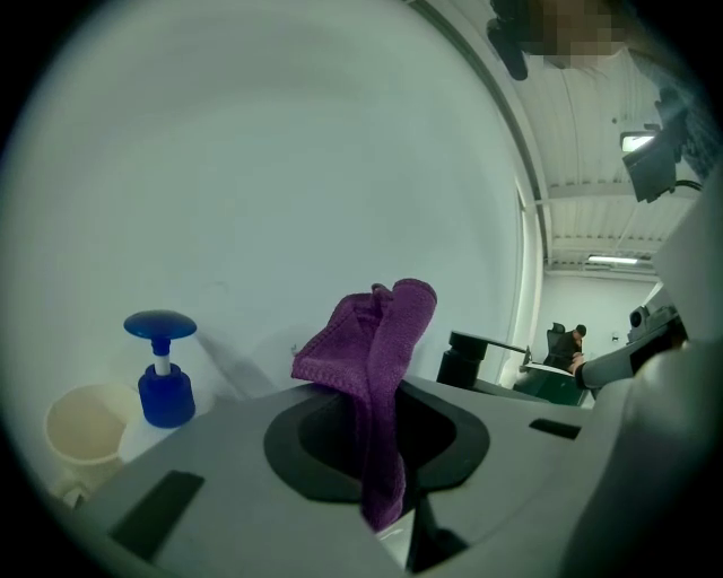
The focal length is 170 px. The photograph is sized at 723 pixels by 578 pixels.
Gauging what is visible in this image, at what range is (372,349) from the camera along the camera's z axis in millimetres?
91

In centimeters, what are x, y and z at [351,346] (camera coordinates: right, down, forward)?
(-0.7, 3.3, 9.6)

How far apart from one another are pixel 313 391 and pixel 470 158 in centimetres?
55.4

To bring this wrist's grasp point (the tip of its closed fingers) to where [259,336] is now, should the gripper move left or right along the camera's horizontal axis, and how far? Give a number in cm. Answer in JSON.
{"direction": "left", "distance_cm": 9.4}

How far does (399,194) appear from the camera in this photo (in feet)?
0.66

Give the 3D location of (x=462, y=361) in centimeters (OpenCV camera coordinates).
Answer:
(11.7, 8.6, 17.8)

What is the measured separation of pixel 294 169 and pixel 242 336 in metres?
0.15

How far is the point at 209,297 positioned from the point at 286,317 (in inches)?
2.47

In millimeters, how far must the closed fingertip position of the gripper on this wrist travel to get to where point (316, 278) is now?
91

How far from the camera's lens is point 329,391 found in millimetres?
77

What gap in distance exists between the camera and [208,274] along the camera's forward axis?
0.323 ft

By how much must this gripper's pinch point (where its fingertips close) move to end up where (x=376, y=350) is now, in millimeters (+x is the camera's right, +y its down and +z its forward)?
(-2, -20, -21)

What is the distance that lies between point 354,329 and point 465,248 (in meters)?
0.33

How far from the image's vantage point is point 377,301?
0.10 meters

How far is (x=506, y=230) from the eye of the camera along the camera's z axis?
19.65 inches

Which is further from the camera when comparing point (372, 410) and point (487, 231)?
point (487, 231)

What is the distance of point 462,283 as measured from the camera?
0.32 m

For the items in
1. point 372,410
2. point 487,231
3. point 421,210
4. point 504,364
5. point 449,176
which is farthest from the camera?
point 504,364

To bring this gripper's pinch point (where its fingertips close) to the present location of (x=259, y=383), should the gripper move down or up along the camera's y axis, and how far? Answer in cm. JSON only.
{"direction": "down", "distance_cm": 2.8}

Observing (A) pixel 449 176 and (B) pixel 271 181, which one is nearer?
(B) pixel 271 181

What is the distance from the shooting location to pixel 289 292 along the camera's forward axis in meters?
0.14

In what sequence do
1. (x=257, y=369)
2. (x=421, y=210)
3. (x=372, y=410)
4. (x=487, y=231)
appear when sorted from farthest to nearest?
(x=487, y=231), (x=421, y=210), (x=257, y=369), (x=372, y=410)

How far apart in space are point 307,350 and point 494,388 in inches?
8.93

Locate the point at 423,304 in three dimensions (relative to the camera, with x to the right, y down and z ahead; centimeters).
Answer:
(3.4, 0.8, 9.5)

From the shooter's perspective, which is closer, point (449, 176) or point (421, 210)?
point (421, 210)

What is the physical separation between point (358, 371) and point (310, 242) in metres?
0.11

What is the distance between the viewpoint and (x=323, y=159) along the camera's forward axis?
0.14m
